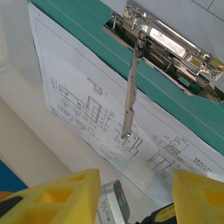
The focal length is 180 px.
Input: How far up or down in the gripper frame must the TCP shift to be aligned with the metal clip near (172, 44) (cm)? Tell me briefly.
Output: Should be 5.9 centimetres up.
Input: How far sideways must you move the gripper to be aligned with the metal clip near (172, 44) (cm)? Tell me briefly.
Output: Something like 2.2 centimetres right.
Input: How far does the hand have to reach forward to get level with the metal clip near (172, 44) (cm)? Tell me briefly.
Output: Something like 5.0 centimetres.
